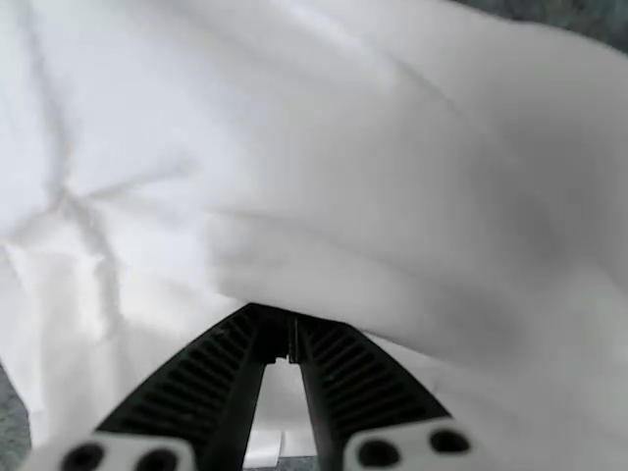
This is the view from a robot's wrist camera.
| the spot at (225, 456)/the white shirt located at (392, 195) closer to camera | The spot at (225, 456) |
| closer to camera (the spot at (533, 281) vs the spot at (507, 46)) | The spot at (507, 46) |
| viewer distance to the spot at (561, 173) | 11cm |
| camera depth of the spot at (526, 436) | 15cm |
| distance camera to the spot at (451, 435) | 8cm |
